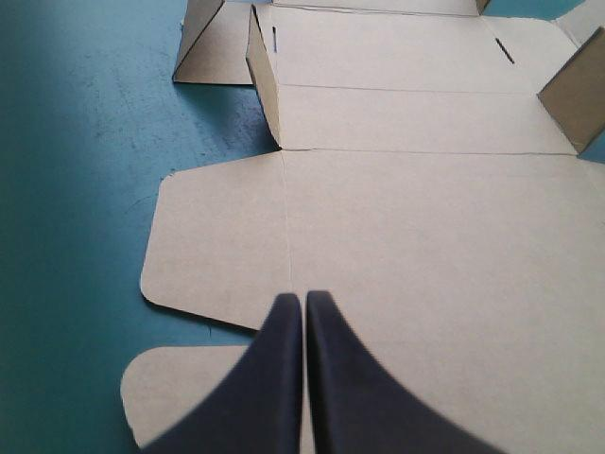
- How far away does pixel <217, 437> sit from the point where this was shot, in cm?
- 6.2 cm.
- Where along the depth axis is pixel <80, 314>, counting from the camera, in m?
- 0.294 m.
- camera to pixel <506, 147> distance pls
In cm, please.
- 44.1 cm.
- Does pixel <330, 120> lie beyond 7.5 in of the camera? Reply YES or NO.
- YES.
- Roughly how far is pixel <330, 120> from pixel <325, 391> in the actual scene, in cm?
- 39.1 cm.
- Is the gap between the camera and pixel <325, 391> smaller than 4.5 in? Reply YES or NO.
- YES.
